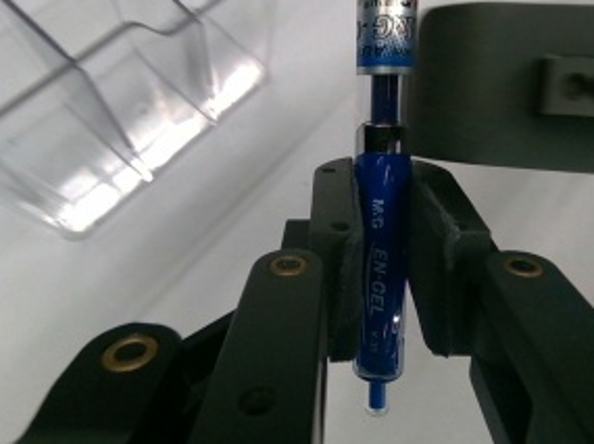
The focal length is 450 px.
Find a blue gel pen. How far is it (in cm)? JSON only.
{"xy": [376, 188], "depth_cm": 10.3}
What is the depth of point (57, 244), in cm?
19.8
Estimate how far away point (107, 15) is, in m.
0.23
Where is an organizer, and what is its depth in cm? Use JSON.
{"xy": [21, 126], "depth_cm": 11.8}
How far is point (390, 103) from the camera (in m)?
0.10
